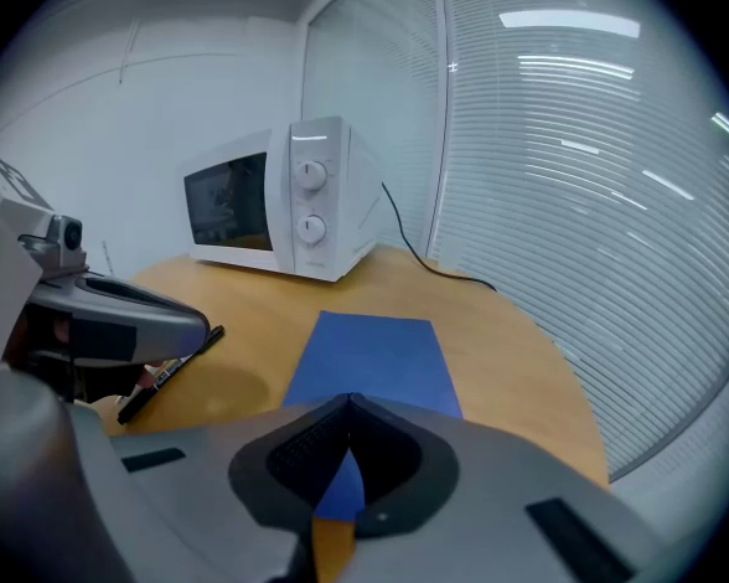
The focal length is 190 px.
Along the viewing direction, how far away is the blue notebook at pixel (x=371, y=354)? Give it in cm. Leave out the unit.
18.9
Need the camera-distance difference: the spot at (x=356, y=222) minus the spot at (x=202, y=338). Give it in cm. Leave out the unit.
24.3
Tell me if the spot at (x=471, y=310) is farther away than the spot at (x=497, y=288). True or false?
false
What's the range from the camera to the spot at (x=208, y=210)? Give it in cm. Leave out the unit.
30.1
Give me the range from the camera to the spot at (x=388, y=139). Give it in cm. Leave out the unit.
64.4
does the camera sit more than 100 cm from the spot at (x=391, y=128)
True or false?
false
